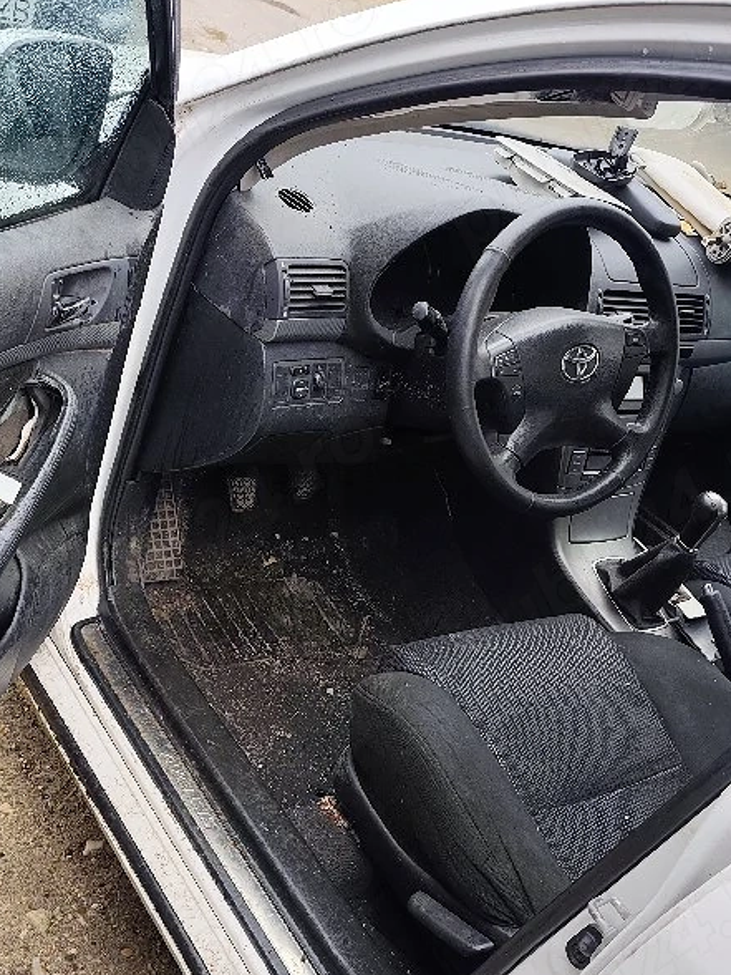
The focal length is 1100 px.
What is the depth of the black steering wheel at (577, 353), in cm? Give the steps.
Endpoints: (559, 200), (557, 518)
True span ~ 39.3 cm
Span in pixels = sqrt((559 - 557)**2 + (518 - 200)**2) = 318 px
Distance = focal length * true span / span in pixels = 1100 * 39.3 / 318 = 135.9 cm
